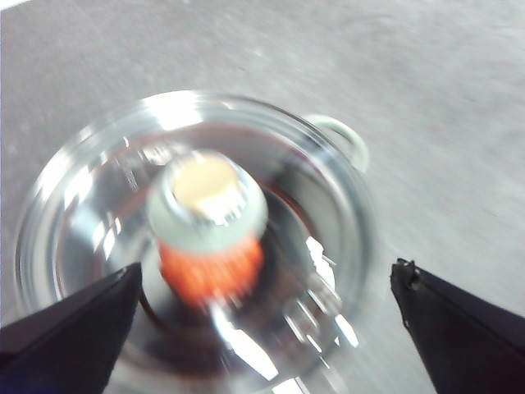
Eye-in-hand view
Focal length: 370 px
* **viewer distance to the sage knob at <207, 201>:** 21.3 cm
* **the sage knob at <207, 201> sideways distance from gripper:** 3.5 cm left
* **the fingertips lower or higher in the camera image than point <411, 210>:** lower
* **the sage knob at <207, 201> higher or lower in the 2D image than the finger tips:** higher
